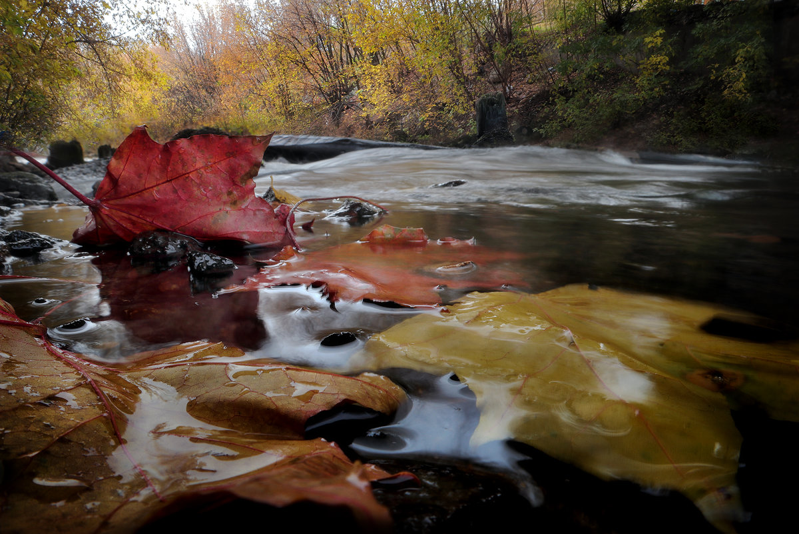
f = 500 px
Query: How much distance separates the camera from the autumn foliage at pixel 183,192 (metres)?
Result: 0.30 meters
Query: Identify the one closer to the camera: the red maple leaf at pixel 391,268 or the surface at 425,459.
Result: the surface at 425,459
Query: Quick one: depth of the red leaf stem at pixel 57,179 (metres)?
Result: 0.28 meters
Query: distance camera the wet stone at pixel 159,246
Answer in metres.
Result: 0.32 meters
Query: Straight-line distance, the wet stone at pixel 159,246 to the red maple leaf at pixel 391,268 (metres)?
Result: 0.15 meters
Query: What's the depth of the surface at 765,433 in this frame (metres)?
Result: 0.15 meters
